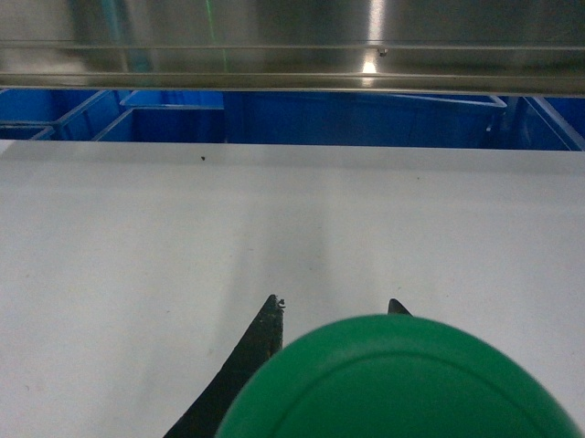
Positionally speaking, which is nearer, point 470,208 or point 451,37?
point 451,37

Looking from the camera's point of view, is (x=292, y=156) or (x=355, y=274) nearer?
(x=355, y=274)

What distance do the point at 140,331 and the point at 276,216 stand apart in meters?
0.135

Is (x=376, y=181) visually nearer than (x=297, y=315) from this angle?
No

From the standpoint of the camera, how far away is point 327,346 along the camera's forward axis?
64mm

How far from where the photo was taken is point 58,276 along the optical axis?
276 mm

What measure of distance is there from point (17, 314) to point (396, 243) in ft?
0.914

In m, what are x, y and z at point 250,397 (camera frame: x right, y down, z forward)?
(-0.007, 0.027, 0.058)

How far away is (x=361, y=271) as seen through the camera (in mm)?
271

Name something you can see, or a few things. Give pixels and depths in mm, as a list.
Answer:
- large rounded green button cap [402,382]: 59 mm

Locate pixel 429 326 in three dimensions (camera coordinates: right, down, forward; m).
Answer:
(0.025, 0.018, 0.068)

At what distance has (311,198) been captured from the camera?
325mm

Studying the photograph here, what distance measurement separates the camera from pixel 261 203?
1.056 feet

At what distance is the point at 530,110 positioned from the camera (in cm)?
61.6

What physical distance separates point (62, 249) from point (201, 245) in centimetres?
11.3

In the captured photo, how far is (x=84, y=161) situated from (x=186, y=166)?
0.108 m

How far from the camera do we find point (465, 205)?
0.316m

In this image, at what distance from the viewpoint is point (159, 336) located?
0.241 m
